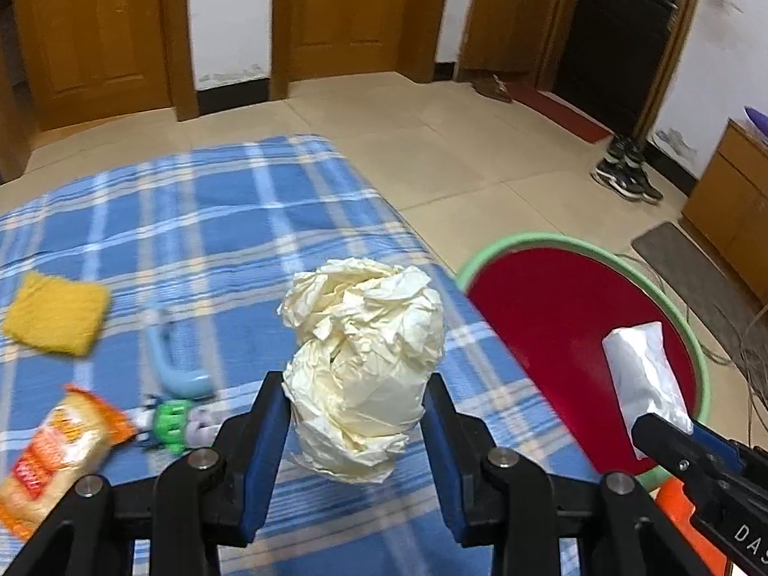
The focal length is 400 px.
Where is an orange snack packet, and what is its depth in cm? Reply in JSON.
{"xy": [53, 458], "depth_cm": 13.9}
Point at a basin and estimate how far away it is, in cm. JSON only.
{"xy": [546, 306], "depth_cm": 38.9}
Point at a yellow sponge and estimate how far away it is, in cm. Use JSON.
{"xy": [56, 312], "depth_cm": 20.4}
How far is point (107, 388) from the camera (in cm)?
19.1
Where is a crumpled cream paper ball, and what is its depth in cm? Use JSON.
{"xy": [364, 357], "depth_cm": 10.1}
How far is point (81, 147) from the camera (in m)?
1.40
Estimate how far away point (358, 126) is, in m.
1.61
